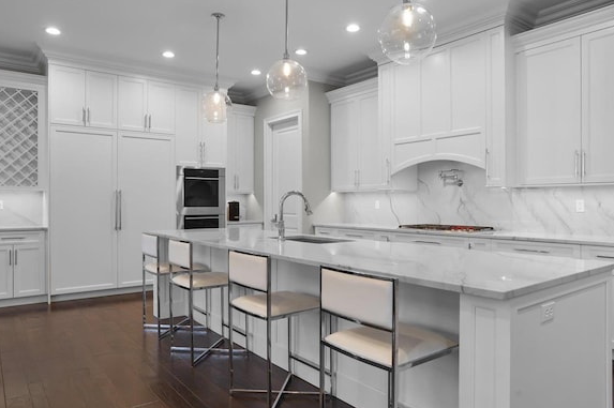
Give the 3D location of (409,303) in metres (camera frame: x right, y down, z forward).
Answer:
(0.52, 0.50, 2.24)

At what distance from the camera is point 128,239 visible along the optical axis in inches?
224

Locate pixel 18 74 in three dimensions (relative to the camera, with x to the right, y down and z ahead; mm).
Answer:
(-3427, -1543, 5307)

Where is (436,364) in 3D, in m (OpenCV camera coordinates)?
(0.62, 0.77, 2.13)

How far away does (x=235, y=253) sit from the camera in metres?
2.79

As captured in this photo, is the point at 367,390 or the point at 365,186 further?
the point at 365,186

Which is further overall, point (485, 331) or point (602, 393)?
point (602, 393)

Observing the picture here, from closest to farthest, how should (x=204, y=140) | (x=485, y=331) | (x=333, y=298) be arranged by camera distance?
(x=485, y=331) < (x=333, y=298) < (x=204, y=140)

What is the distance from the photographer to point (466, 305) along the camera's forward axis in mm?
1675

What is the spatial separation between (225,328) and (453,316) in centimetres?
233

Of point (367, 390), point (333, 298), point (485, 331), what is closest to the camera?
point (485, 331)

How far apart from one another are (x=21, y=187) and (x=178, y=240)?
2924 mm

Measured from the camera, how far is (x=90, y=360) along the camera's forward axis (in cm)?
337

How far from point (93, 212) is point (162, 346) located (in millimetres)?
2529

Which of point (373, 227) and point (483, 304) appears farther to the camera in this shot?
point (373, 227)

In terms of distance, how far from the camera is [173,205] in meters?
6.06

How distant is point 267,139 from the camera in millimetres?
7005

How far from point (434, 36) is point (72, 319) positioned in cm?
428

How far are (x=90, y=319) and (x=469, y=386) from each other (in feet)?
13.2

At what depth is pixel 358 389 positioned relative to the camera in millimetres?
2529

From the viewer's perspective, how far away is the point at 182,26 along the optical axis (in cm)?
456

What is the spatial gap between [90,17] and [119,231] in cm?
254

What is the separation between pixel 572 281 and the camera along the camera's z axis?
184 centimetres
